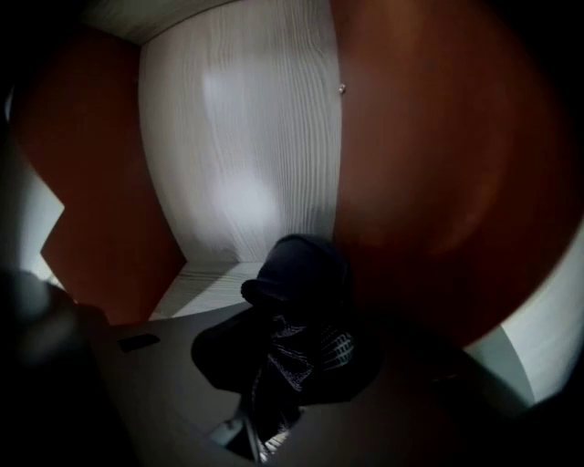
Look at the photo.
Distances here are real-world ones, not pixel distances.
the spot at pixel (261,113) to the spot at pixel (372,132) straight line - 3.5in.
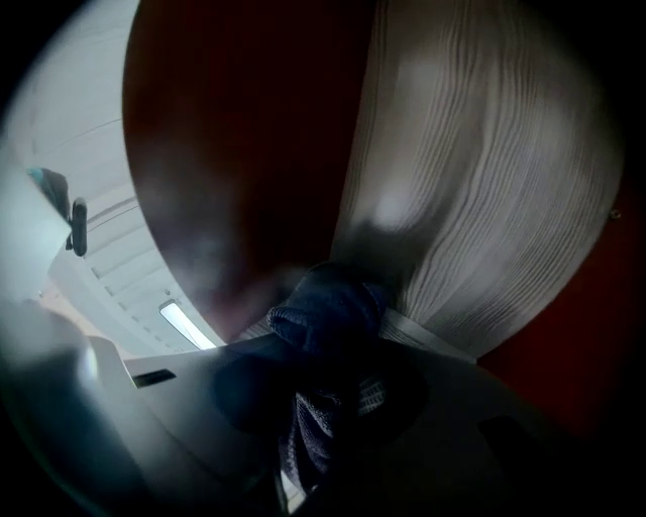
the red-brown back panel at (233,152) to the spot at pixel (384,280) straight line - 5.9in.
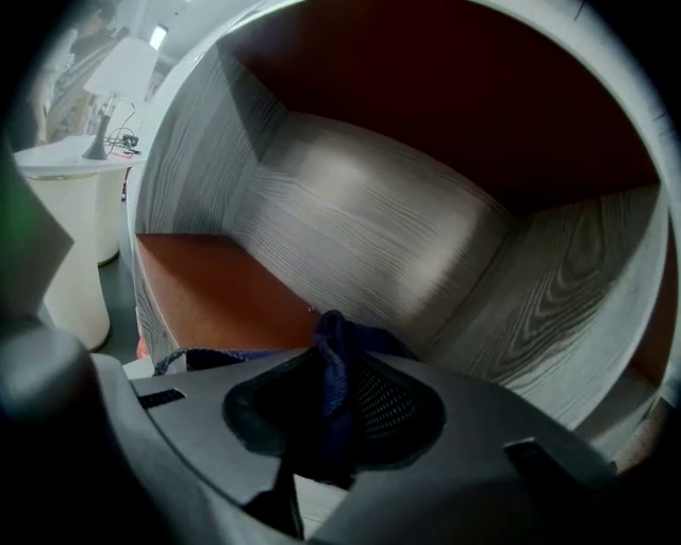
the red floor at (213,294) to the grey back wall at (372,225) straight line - 6.3in.
